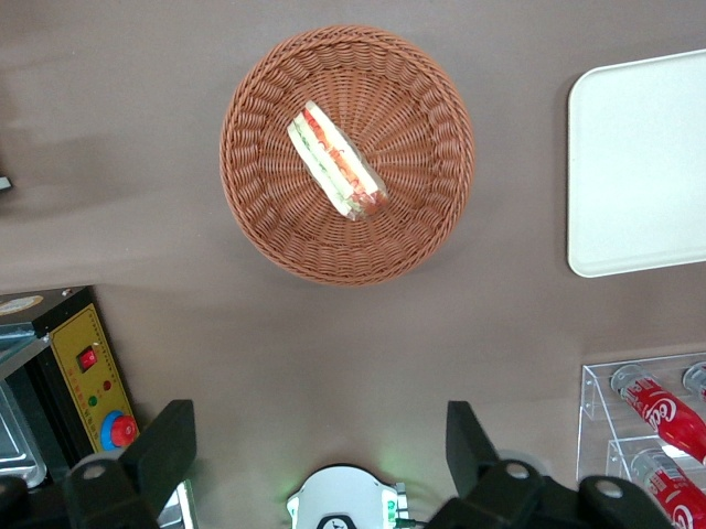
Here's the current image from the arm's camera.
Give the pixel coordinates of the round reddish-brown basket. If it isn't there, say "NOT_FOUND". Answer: x=265, y=220
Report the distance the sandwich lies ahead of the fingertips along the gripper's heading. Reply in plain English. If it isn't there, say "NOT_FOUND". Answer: Looks like 31.0 cm.
